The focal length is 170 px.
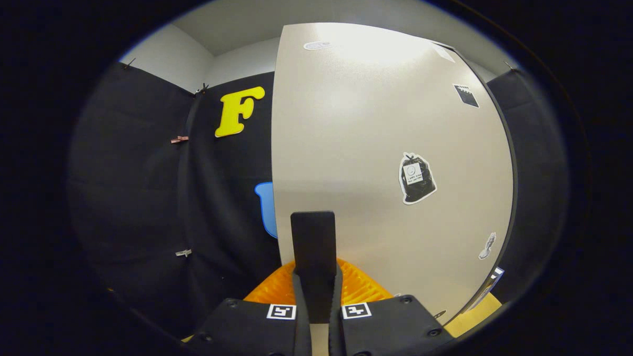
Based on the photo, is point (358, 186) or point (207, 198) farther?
point (207, 198)

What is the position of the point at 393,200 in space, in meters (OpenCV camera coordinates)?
(0.086, 0.028, 0.173)

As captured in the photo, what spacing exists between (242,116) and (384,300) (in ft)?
2.979

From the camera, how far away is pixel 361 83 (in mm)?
184

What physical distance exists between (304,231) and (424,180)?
0.154 meters

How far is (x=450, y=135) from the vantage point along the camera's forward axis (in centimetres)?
17.2

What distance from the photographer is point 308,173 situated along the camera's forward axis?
176 mm

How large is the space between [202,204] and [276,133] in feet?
2.336

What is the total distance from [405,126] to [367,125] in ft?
0.169

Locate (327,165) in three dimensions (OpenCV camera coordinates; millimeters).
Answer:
(12, -14, 176)

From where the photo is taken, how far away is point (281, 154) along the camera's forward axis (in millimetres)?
179

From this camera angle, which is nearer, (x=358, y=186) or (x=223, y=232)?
(x=358, y=186)

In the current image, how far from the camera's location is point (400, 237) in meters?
0.169

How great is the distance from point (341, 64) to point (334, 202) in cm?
21.2

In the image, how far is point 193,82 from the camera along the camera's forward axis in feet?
2.271

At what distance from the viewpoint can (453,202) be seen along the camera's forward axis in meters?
0.168

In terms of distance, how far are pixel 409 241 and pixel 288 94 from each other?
0.251 metres

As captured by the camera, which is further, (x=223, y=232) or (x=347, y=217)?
(x=223, y=232)

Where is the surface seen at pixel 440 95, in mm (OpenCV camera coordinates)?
(185, -142, 174)

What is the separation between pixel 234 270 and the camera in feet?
2.158

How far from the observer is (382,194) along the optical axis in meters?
0.174
